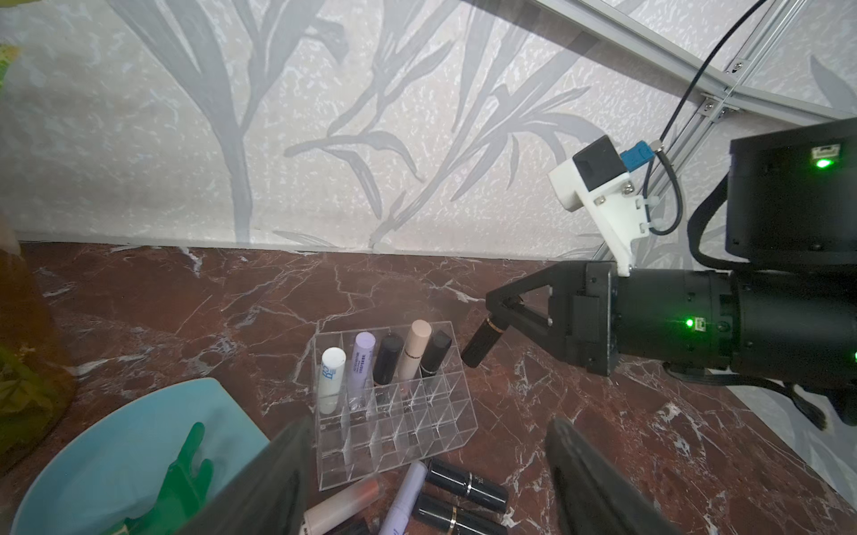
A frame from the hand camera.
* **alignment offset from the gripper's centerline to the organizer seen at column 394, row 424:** 3.2 centimeters left, 18.0 centimeters down
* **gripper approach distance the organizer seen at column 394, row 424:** 13.8 centimeters
